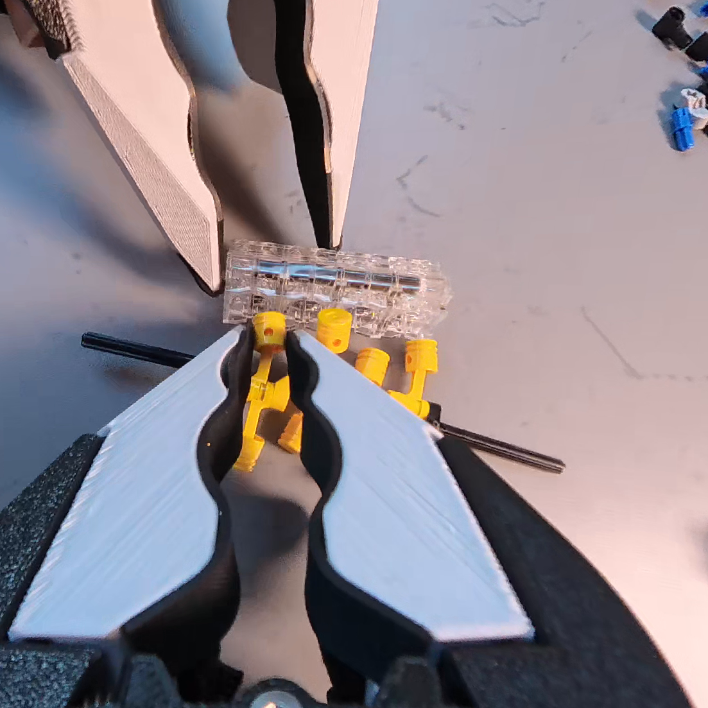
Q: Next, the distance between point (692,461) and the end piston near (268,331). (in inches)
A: 5.8 in
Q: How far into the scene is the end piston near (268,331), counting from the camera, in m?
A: Somewhere near 0.144 m.
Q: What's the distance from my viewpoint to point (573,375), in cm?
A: Around 18.7 cm.
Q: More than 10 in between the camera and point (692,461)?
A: No.
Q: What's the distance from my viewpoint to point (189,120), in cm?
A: 12.0 cm.
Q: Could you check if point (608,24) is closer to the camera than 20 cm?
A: No.
